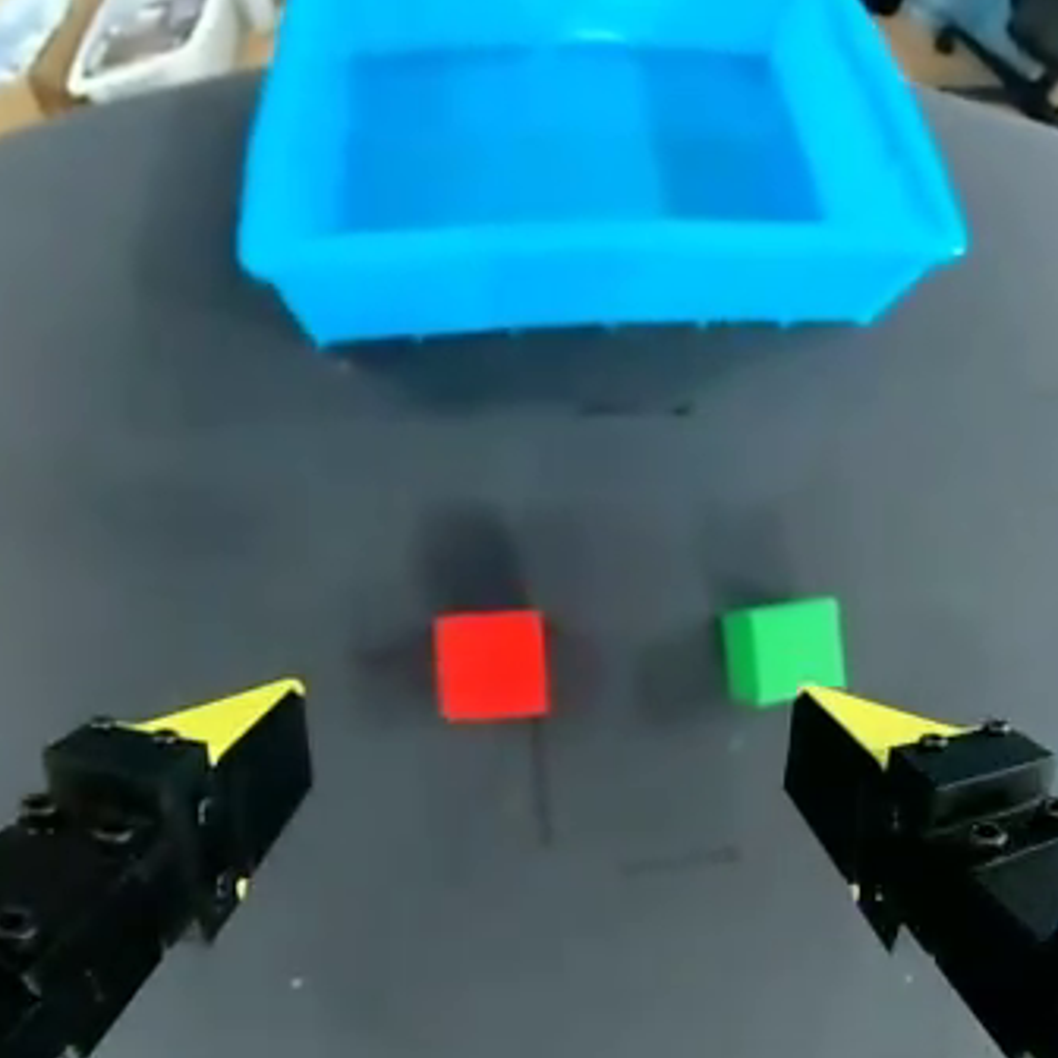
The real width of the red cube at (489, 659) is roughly 32 mm.
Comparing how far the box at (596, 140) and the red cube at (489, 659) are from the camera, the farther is the box.
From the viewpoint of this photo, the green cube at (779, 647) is 190 mm away.
